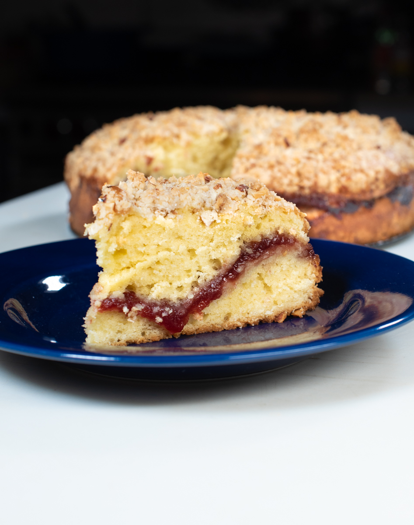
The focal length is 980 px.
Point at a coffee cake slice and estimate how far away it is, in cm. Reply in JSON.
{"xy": [195, 258], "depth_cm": 43.7}
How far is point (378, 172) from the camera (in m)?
0.60
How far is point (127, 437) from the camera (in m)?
0.37
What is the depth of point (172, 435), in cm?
36.7
